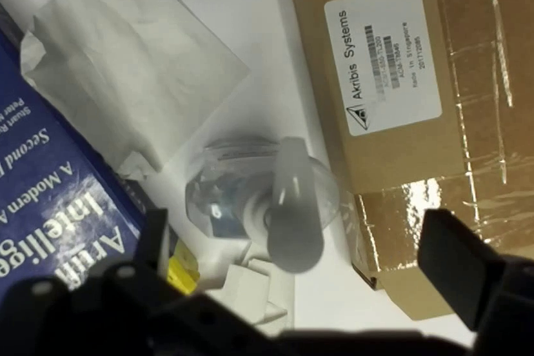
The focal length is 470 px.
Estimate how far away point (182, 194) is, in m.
0.32
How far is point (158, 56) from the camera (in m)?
0.31
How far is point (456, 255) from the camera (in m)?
0.14
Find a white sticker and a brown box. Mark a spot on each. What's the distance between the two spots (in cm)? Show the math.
White sticker: pixel (376, 19), depth ≈ 26.1 cm
Brown box: pixel (479, 160), depth ≈ 27.4 cm
Offset in the image plane ≈ 10.1 cm
Depth offset = 27.4 - 26.1 = 1.3 cm
Distance = sqrt(offset in the image plane^2 + depth offset^2) = sqrt(10.1^2 + 1.3^2) = 10.2 cm
